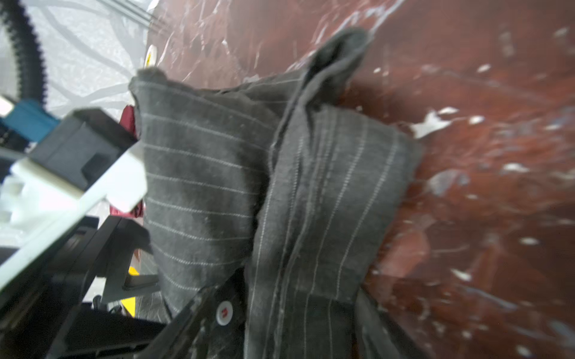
Straight-line distance, gripper fingertips to the cloth @ (288, 191)?
=> 4.9 cm
